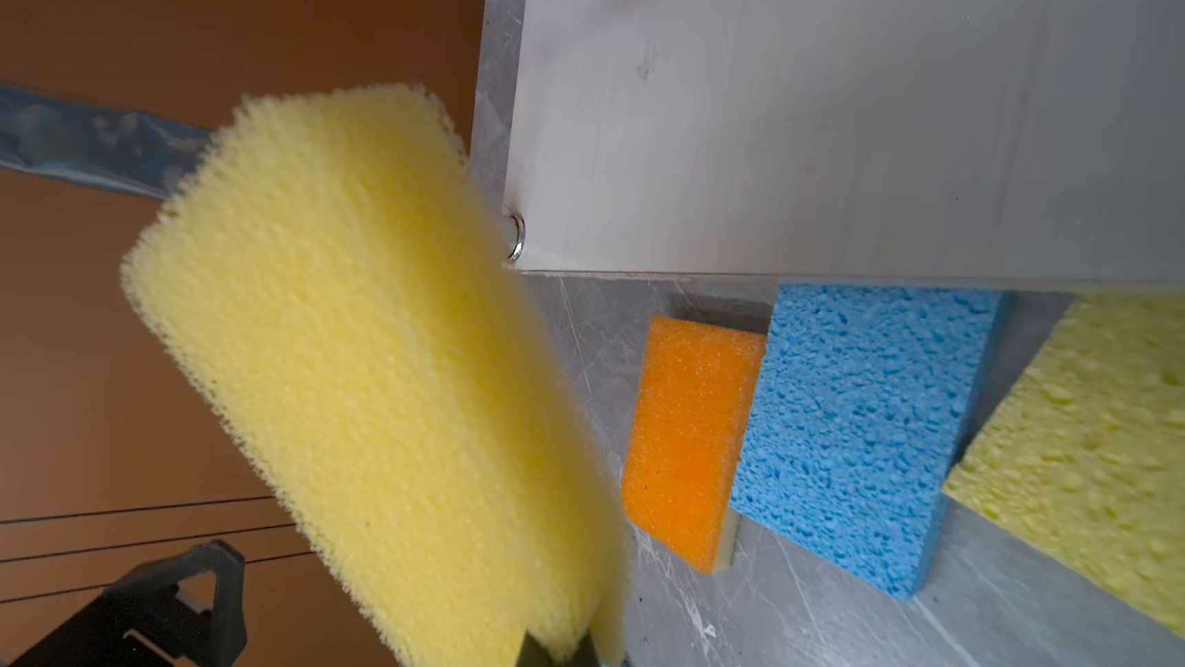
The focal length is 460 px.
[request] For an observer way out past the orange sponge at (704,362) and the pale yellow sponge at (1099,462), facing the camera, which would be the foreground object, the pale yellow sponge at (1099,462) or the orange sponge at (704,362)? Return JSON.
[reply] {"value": "the orange sponge"}
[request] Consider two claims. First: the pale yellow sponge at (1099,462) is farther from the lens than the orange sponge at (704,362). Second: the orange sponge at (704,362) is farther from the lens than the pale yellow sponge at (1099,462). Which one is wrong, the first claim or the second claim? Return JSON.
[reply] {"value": "the first claim"}
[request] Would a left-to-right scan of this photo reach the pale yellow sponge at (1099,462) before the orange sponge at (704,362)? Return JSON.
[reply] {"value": "no"}
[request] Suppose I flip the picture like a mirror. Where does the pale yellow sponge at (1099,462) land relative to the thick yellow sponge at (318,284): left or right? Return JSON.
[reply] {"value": "left"}
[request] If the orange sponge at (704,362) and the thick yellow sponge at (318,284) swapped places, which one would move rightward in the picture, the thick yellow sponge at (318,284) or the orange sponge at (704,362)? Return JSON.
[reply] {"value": "the thick yellow sponge"}
